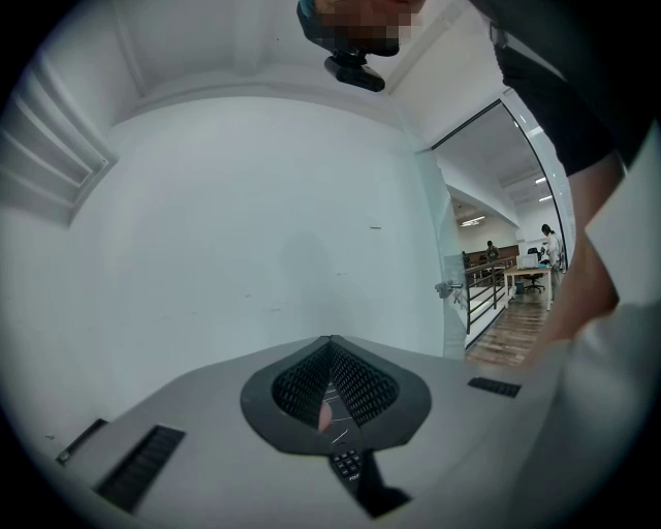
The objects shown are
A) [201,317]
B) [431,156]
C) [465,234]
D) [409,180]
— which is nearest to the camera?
[201,317]

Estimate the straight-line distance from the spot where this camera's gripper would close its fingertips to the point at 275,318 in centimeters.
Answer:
70.3

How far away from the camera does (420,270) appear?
1.07 m

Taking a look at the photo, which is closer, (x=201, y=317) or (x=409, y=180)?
(x=201, y=317)

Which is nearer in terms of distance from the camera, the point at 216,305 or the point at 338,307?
the point at 216,305

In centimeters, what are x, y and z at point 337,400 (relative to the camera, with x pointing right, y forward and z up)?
(2.7, 42.5, -46.7)

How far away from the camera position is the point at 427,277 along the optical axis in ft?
3.57

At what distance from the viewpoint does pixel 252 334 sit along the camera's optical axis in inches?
26.54

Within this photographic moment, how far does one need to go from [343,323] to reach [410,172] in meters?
1.30

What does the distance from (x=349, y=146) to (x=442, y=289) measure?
1.07 m

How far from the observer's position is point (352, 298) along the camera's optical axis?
862 mm

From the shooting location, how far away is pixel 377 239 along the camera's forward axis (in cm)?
95.3

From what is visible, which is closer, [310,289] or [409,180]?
[310,289]

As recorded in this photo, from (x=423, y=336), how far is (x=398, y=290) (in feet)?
1.59

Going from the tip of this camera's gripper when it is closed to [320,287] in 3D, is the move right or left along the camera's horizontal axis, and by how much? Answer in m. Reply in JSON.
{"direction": "left", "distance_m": 0.053}

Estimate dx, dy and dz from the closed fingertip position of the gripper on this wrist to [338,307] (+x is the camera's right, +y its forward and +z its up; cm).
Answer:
(4.1, 71.8, -19.2)

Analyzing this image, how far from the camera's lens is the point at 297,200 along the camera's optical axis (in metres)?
0.80

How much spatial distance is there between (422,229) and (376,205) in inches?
18.38

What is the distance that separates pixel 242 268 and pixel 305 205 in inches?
18.16

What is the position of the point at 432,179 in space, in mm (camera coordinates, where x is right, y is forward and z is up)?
(982, 1224, 794)

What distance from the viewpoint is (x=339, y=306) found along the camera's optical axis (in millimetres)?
831

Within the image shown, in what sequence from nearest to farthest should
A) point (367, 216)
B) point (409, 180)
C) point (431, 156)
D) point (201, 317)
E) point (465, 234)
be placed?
point (201, 317) < point (367, 216) < point (409, 180) < point (431, 156) < point (465, 234)

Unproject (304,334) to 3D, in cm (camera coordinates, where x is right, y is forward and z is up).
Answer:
(-12.9, 75.4, -37.0)

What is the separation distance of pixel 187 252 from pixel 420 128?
7.796ft

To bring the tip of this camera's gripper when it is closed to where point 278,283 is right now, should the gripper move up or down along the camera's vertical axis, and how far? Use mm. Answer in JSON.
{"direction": "down", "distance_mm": 51}

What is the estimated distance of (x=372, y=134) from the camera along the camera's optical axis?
102.7cm

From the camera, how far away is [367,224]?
0.94m
